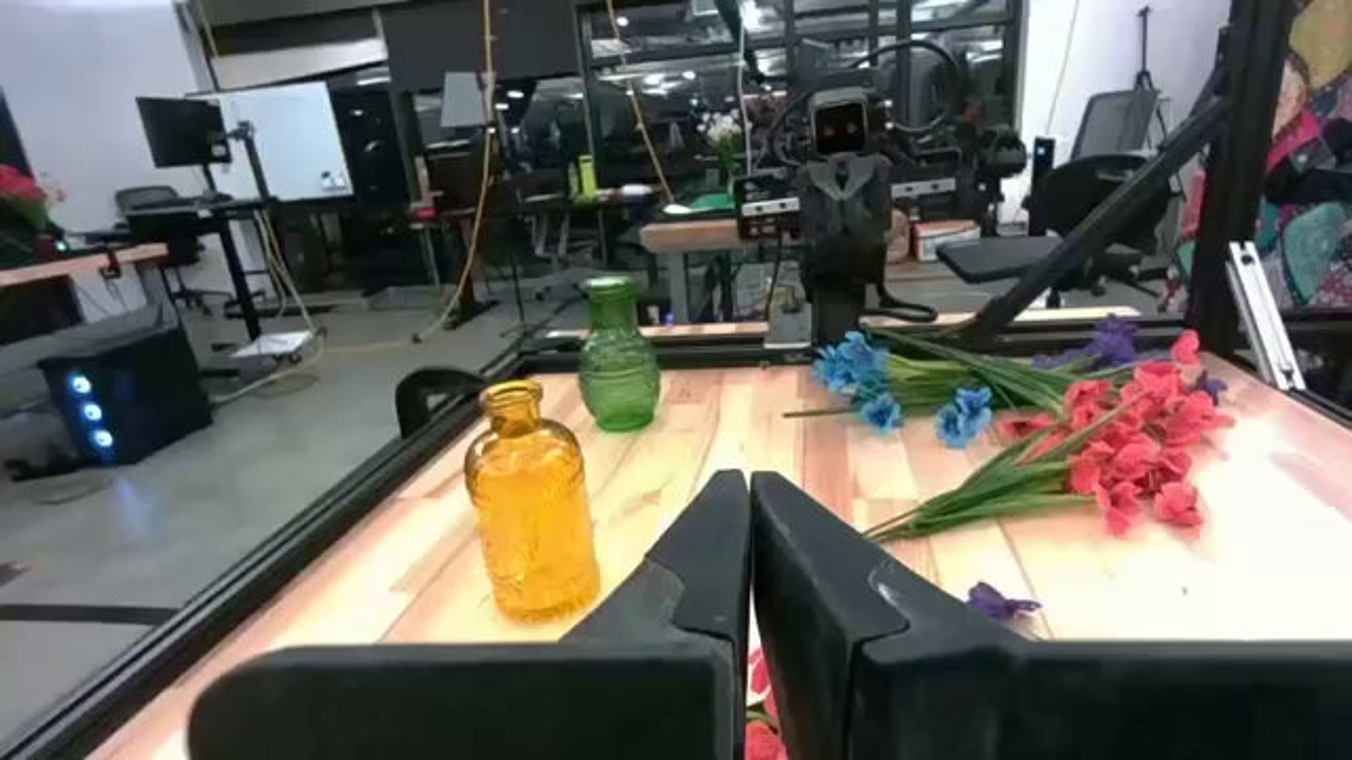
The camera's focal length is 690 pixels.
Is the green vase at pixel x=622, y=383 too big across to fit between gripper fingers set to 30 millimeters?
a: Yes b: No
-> a: Yes
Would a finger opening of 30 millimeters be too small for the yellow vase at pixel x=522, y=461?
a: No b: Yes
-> b: Yes
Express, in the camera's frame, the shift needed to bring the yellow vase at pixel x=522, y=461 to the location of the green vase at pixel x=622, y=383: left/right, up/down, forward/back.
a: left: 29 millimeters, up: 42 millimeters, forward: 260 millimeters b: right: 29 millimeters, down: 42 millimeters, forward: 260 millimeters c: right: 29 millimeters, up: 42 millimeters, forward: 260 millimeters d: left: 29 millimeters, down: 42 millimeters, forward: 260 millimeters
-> c: right: 29 millimeters, up: 42 millimeters, forward: 260 millimeters
